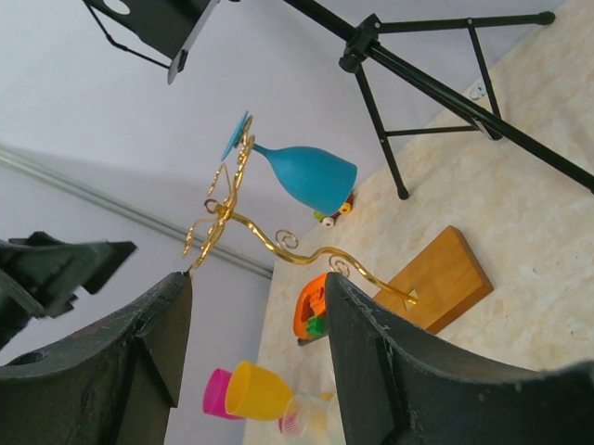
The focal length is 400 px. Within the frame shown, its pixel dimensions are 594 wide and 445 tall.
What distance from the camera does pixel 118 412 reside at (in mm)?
73

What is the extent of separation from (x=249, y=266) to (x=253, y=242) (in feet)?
0.320

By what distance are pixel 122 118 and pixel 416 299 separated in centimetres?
71.6

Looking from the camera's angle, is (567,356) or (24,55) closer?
(567,356)

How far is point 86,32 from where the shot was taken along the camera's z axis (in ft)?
2.385

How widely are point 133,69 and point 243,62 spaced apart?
229 millimetres

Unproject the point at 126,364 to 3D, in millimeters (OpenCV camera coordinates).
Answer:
(-34, 29, 77)

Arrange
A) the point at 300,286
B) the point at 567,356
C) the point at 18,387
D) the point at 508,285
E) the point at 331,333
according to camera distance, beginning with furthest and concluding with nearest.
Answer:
the point at 300,286 > the point at 508,285 > the point at 567,356 > the point at 331,333 > the point at 18,387

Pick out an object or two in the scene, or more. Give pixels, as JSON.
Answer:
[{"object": "blue glass", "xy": [308, 176]}]

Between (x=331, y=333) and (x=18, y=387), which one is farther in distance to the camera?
(x=331, y=333)

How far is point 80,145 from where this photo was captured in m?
0.943

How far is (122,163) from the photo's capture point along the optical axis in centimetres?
97.5

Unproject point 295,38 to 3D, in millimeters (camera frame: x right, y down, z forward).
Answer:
(-4, -324, 707)

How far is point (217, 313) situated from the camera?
109.3 centimetres

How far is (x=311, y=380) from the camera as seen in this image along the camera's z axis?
29.98 inches

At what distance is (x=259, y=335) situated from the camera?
1.131 meters

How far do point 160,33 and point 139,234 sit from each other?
2.743 ft

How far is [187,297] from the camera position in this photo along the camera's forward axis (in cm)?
13.5
